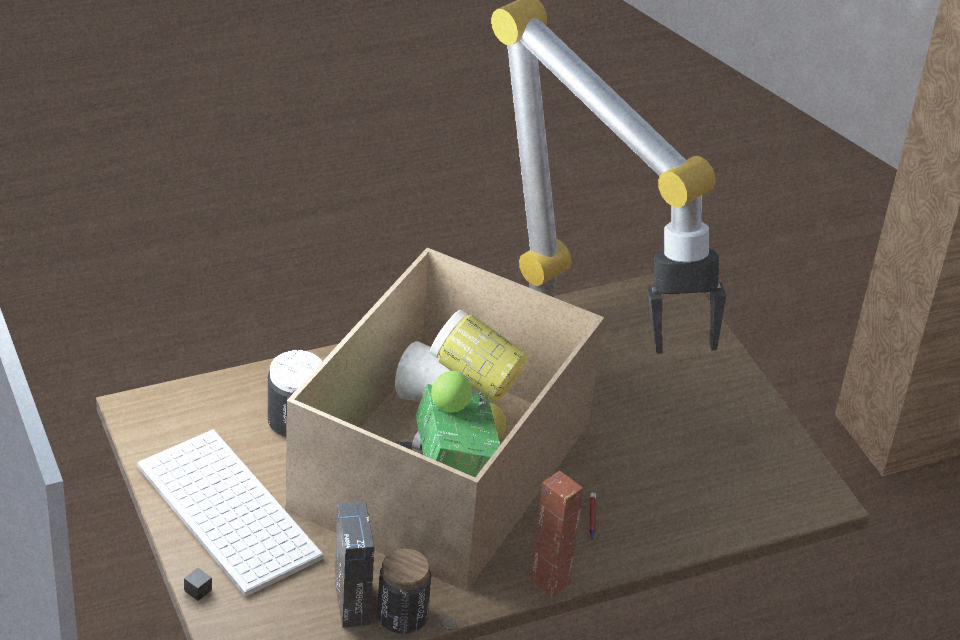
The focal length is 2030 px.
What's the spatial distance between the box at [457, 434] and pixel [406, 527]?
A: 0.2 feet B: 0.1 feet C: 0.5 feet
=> C
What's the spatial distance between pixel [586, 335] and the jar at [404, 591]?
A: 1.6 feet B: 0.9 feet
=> A
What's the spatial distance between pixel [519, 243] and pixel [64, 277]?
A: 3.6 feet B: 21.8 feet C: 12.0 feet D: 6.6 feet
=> A
